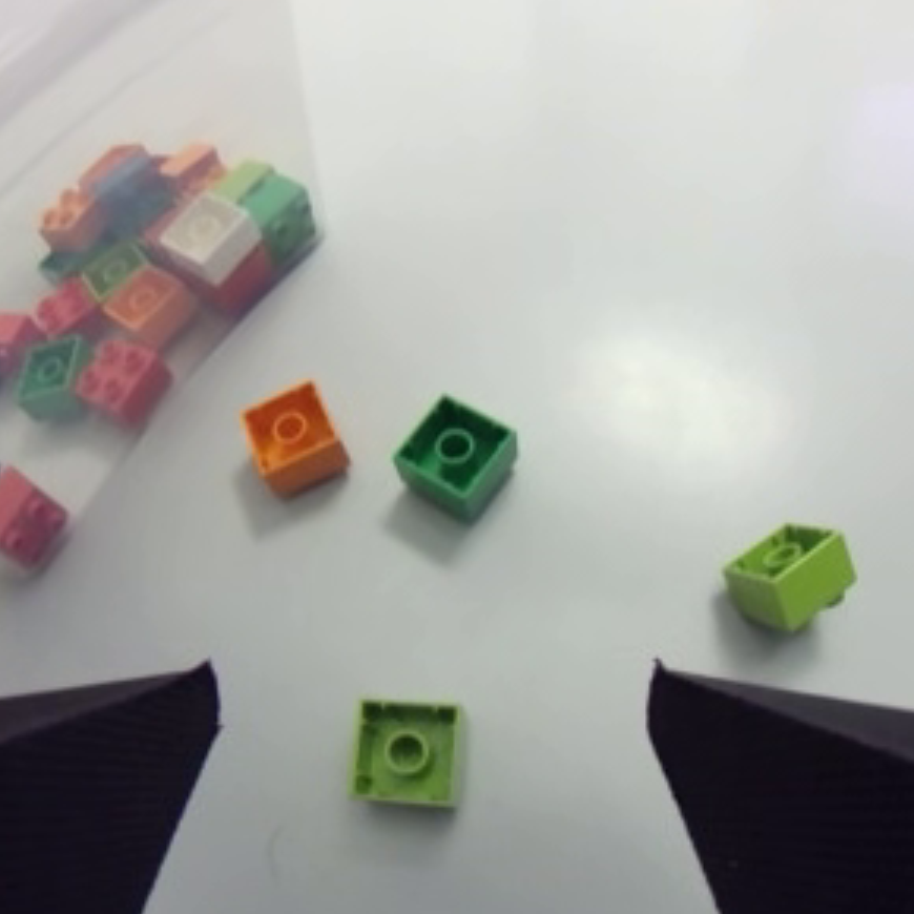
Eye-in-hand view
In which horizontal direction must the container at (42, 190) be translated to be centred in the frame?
right
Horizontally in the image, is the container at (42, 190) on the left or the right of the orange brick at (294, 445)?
left
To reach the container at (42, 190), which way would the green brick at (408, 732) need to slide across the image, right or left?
left
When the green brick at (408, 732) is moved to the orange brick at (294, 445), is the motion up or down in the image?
up
